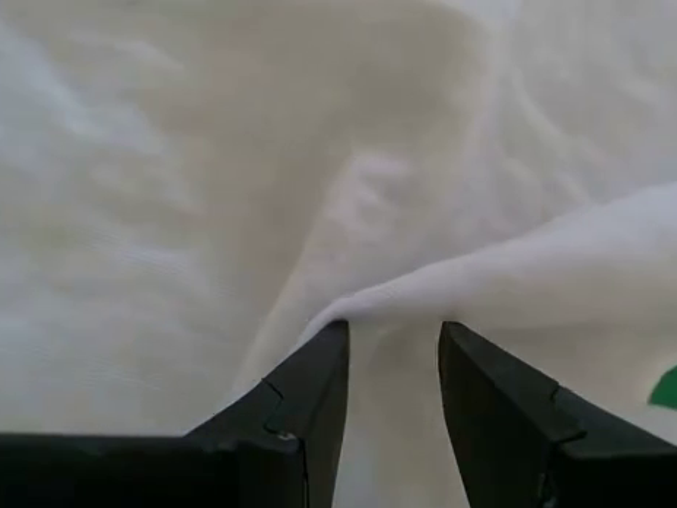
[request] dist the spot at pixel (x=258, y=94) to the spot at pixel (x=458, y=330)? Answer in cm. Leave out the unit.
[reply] 8.6
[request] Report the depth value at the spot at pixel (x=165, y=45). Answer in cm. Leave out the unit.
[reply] 13.1
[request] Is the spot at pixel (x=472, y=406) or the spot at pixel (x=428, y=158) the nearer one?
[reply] spot at pixel (x=472, y=406)
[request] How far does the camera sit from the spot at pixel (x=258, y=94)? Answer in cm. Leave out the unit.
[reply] 13.5
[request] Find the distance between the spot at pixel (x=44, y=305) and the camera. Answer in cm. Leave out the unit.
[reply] 12.4
